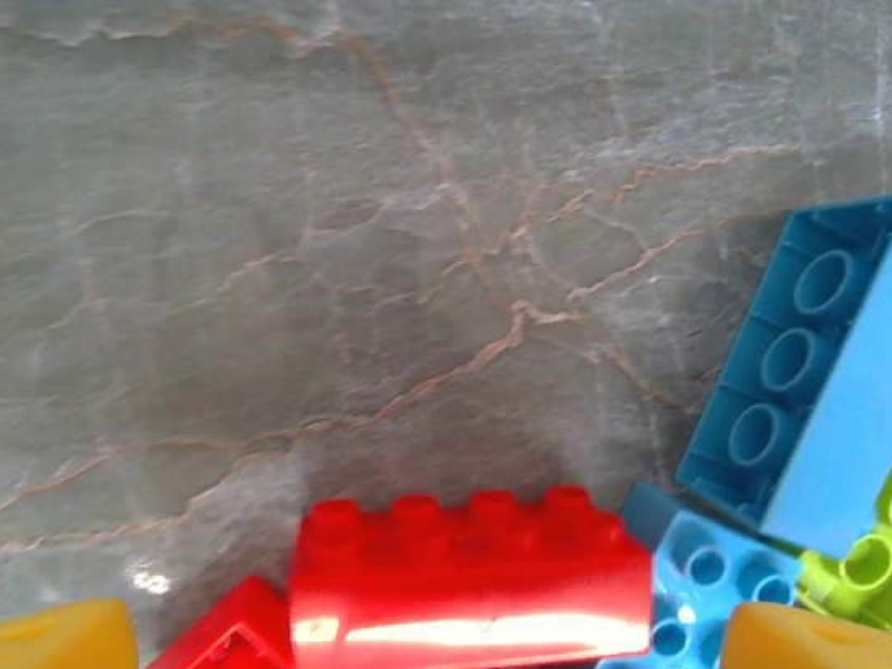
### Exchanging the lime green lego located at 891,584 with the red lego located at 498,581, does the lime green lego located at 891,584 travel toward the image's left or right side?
left

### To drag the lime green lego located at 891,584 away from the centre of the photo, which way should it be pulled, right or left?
right

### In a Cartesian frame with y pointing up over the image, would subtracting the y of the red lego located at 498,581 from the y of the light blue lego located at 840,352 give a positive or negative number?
positive

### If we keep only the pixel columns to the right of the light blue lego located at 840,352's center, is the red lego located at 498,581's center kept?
no

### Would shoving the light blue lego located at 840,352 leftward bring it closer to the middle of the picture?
yes

